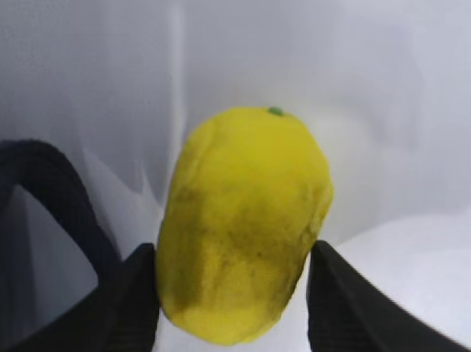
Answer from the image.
Input: If a portrait-mode effect kept the foreground crisp and blurred the background, which of the lemon at <243, 225> or the loop handle at <23, 200> would end up blurrier?
Output: The loop handle.
Input: At a constant speed, which of the loop handle at <23, 200> or the lemon at <243, 225> would the camera reach sooner if heading straight for it?
Output: The lemon.
Input: For a grab at the centre of this view, which way should the robot correct to get the loop handle at <23, 200>, left or right?
Output: Left.
